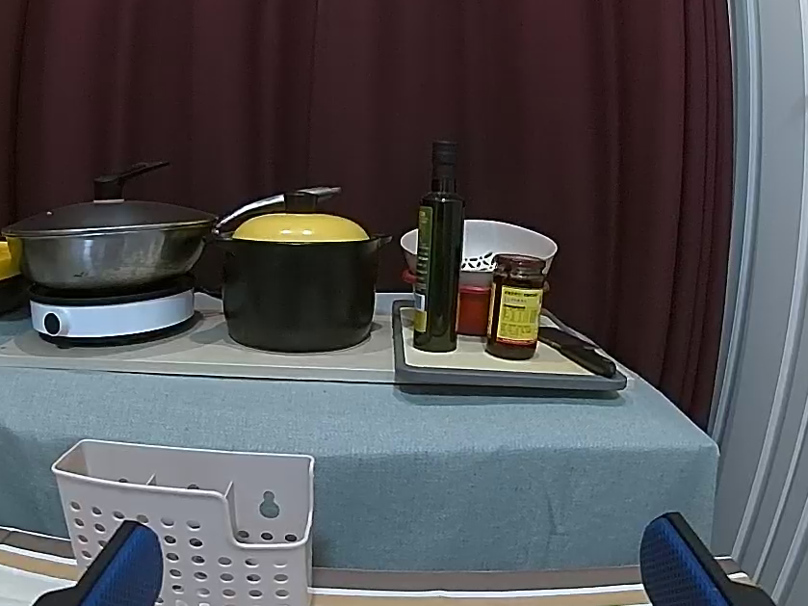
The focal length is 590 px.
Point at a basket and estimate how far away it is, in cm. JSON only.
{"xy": [197, 496], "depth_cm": 36.0}
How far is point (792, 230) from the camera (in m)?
0.85
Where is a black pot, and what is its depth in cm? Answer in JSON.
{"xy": [288, 297], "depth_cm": 74.5}
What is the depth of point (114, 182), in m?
0.76
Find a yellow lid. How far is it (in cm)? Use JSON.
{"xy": [273, 226], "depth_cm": 73.8}
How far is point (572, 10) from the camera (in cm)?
94.0
